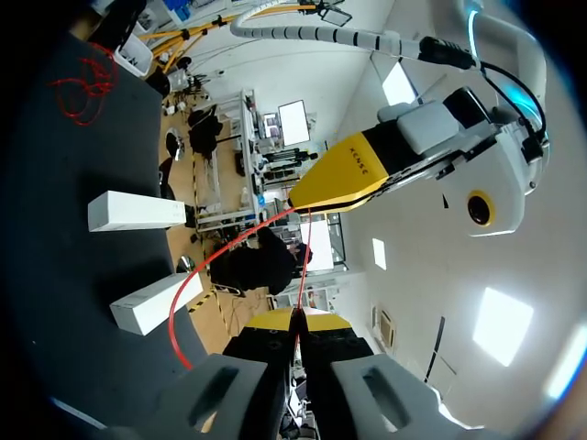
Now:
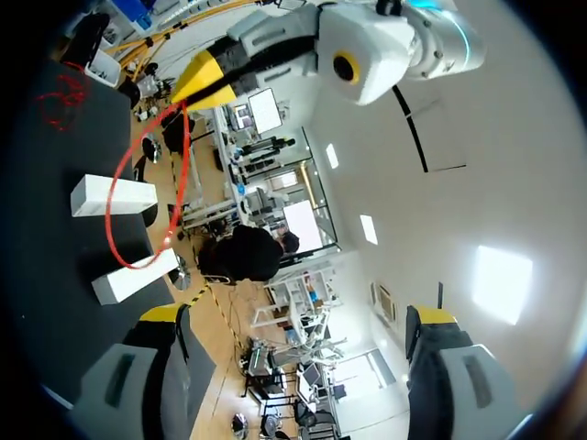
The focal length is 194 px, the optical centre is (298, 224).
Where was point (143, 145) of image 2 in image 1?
[166, 140]
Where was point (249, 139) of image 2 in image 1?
[271, 147]
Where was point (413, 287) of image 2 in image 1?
[415, 317]
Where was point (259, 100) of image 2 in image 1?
[289, 111]
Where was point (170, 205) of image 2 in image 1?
[186, 206]
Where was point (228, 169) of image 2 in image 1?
[251, 178]
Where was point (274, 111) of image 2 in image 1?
[304, 125]
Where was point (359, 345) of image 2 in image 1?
hidden
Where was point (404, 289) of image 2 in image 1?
[406, 317]
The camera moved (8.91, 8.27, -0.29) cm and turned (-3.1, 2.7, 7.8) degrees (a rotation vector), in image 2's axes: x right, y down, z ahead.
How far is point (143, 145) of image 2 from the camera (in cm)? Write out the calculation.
Match in image 1: (166, 140)
Lens distortion: too large to triangulate
Depth by eye ≈ 140.4 cm
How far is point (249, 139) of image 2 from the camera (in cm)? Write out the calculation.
Match in image 1: (271, 147)
Lens distortion: too large to triangulate
Depth by eye ≈ 465.5 cm
